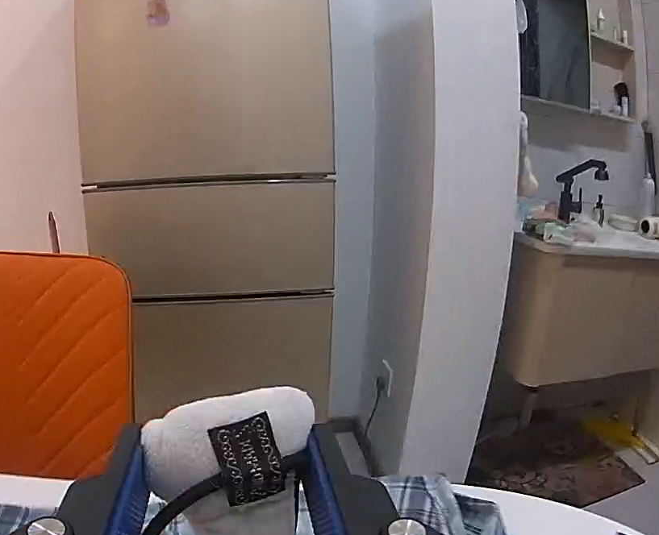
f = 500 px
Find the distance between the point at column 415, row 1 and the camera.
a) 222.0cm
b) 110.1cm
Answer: b
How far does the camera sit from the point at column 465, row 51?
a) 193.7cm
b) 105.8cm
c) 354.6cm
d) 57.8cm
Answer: b
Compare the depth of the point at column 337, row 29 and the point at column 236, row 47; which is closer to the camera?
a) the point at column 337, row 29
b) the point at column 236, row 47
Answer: b
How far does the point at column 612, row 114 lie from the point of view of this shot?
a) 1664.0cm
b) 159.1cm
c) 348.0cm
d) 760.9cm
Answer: b
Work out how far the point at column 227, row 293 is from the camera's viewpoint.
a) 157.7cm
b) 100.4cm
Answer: b
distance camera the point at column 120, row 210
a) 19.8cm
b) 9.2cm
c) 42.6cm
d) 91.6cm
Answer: d
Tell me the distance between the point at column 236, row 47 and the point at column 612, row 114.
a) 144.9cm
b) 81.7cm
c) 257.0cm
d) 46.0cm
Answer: a
